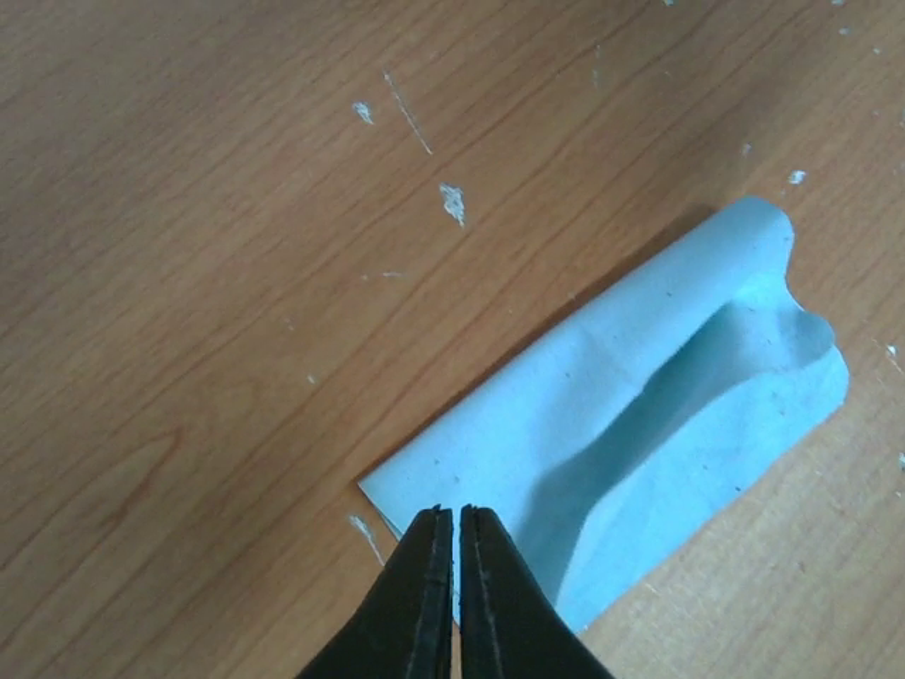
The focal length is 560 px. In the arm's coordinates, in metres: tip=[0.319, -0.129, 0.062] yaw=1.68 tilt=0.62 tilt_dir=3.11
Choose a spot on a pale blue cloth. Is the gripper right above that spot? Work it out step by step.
Pale blue cloth: at (655, 403)
Going straight down, the gripper lands at: (455, 544)
Gap right in the image: about 0.060 m
Gap up in the image: about 0.028 m
Image right, in the arm's axes = (cos(yaw), sin(yaw)) = (cos(1.68), sin(1.68)) = (-0.109, 0.994)
Image up, in the arm's axes = (-sin(yaw), cos(yaw)) = (-0.994, -0.109)
Move = gap right * image right + gap up * image up = 0.060 * (-0.109, 0.994) + 0.028 * (-0.994, -0.109) = (-0.034, 0.057) m
New position = tip + move = (0.319, -0.129) + (-0.034, 0.057) = (0.285, -0.072) m
Distance to move = sqrt((-0.034)^2 + 0.057^2) = 0.066 m
Lined up (within 0.02 m)? 0.066 >= 0.02, so no
